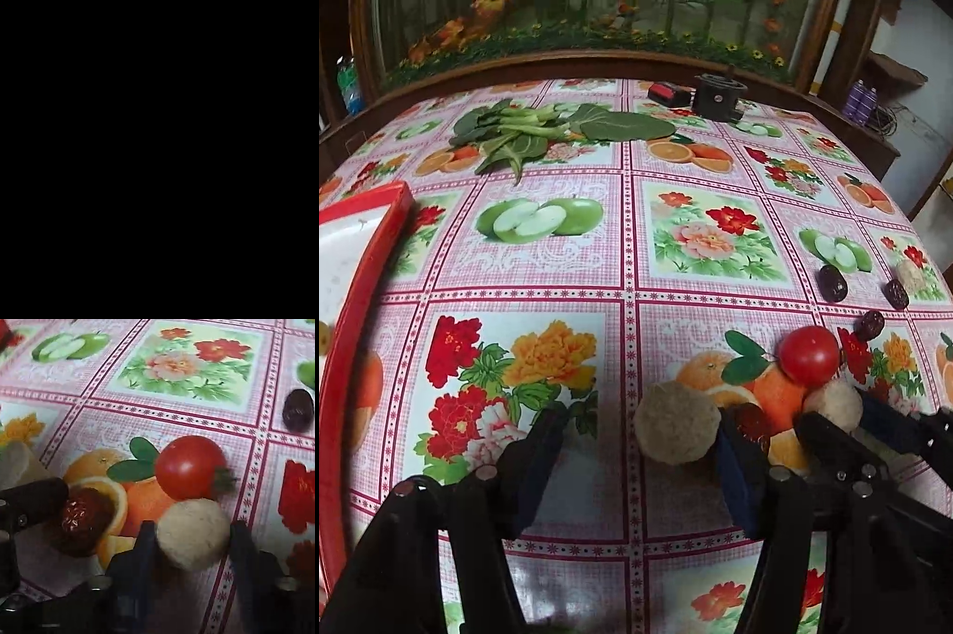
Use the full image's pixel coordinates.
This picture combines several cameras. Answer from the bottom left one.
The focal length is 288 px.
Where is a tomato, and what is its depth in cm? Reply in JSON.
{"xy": [190, 466], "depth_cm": 12.0}
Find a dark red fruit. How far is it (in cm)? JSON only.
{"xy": [85, 517], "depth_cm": 12.0}
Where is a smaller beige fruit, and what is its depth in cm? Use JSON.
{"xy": [192, 534], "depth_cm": 10.7}
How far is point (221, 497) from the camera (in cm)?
13.9
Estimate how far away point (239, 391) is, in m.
0.180
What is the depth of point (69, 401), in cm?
18.9
